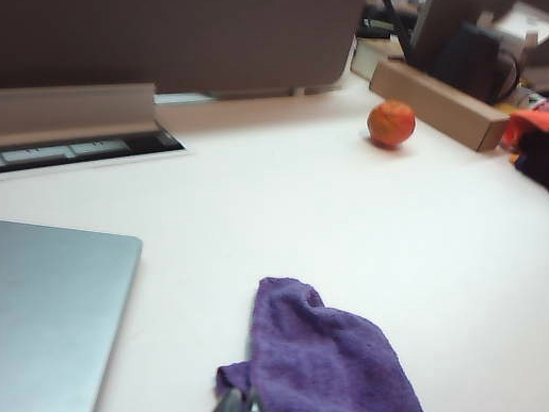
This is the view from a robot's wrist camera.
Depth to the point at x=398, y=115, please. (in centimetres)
82 centimetres.
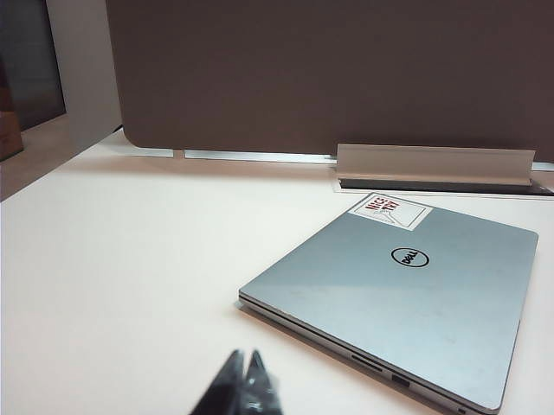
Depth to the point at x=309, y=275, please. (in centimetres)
40 centimetres.
